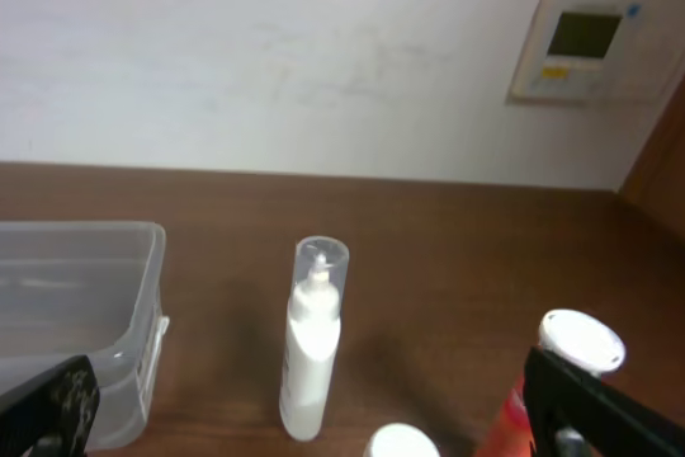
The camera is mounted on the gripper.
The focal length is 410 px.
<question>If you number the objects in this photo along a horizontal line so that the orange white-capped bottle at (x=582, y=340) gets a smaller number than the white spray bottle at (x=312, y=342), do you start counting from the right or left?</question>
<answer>Right</answer>
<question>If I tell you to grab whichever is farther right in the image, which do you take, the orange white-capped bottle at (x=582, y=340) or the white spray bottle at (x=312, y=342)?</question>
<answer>The orange white-capped bottle</answer>
